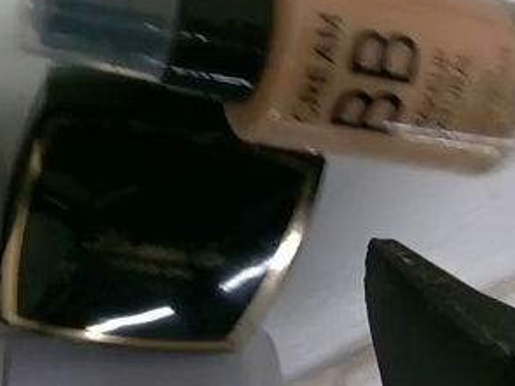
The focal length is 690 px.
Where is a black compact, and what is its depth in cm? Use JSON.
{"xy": [154, 231], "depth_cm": 14.8}
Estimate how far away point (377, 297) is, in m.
0.138
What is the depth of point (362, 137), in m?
0.125
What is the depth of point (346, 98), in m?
0.119
